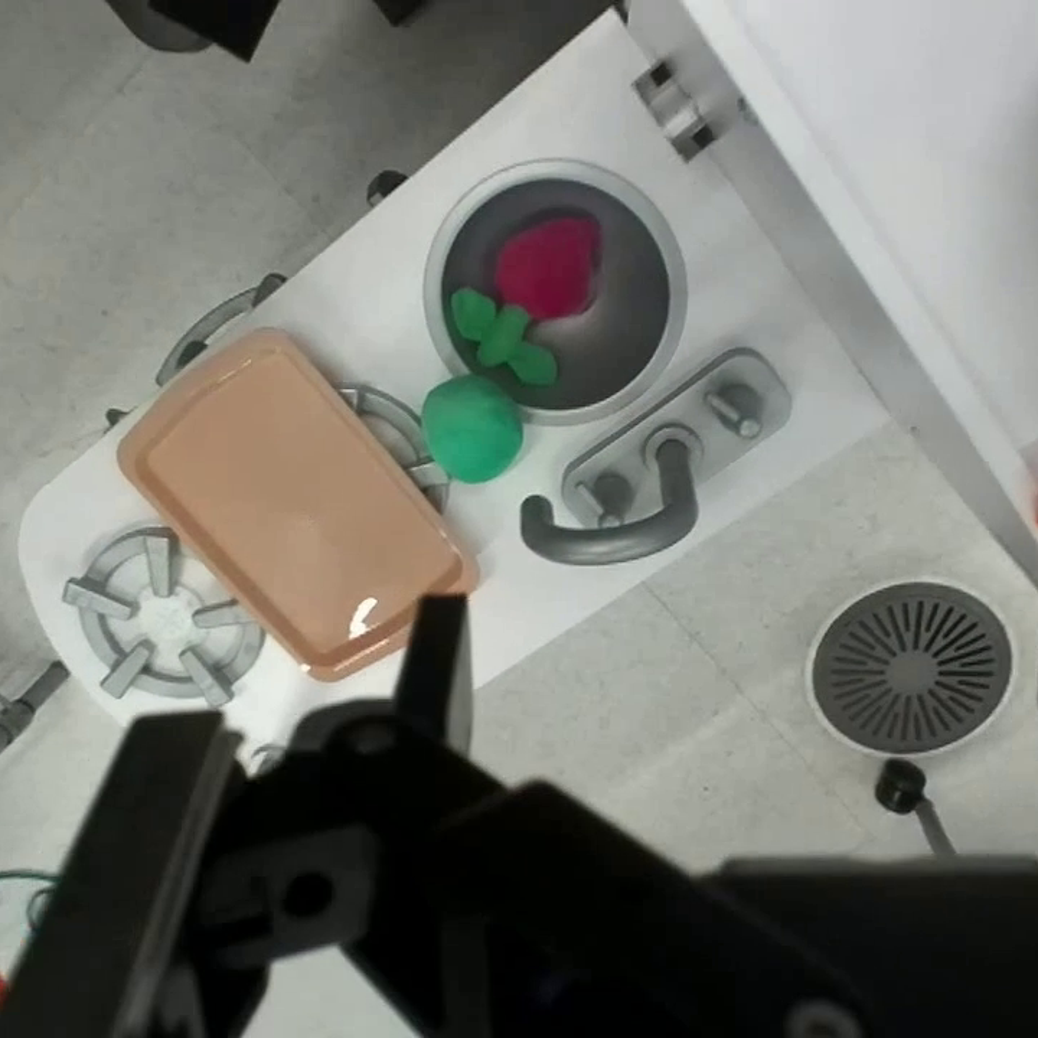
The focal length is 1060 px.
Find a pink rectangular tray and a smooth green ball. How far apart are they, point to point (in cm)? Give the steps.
Pink rectangular tray: pixel (300, 505), depth: about 69.7 cm
Smooth green ball: pixel (473, 428), depth: about 64.8 cm
Offset across the image: about 12.7 cm
Depth offset = 69.7 - 64.8 = 4.9 cm
Total distance = sqrt(offset across the image^2 + depth offset^2) = sqrt(12.7^2 + 4.9^2) = 13.6 cm
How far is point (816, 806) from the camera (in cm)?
127.7
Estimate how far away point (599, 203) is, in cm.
63.9
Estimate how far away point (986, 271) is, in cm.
27.2
